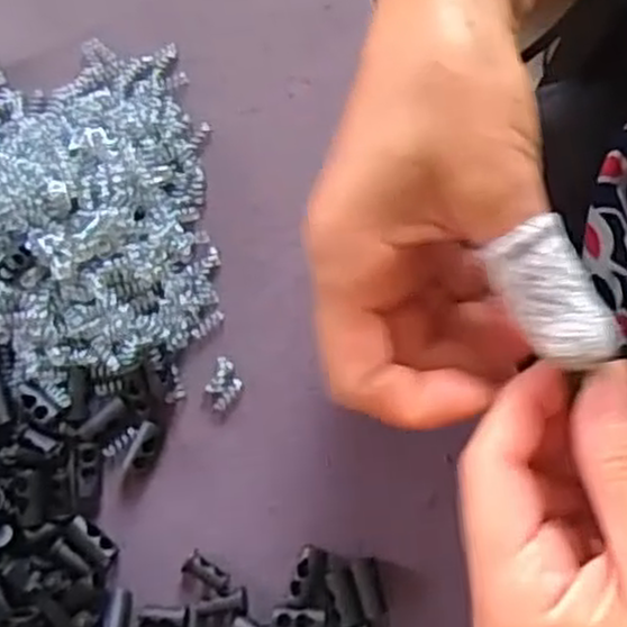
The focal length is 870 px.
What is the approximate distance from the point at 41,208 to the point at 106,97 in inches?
2.04

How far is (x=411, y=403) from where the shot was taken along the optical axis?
25.3cm

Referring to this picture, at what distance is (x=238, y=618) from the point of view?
307mm

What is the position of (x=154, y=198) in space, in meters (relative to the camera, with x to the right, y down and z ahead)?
(-0.058, -0.043, 0.325)

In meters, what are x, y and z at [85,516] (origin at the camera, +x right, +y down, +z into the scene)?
(-0.077, 0.068, 0.318)

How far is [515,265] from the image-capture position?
0.771ft

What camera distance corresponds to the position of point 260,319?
1.063ft

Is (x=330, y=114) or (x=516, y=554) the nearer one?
(x=516, y=554)

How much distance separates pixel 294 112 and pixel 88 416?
0.135 meters

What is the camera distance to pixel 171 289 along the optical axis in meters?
0.324

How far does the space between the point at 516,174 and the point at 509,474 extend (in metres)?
0.082

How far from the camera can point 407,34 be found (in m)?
0.239

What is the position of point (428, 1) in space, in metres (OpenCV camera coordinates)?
(0.033, -0.089, 0.240)

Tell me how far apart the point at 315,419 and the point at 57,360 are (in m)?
0.093

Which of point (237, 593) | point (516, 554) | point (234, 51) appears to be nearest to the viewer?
point (516, 554)

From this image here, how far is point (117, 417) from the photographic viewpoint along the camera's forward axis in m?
0.320

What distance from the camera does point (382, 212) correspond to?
9.46 inches

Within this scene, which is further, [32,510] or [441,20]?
[32,510]

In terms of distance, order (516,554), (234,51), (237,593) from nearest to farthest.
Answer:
(516,554)
(237,593)
(234,51)

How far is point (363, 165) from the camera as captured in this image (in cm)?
23.8

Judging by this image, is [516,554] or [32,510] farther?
[32,510]

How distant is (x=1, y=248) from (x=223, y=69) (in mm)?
106

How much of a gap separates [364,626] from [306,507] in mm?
43
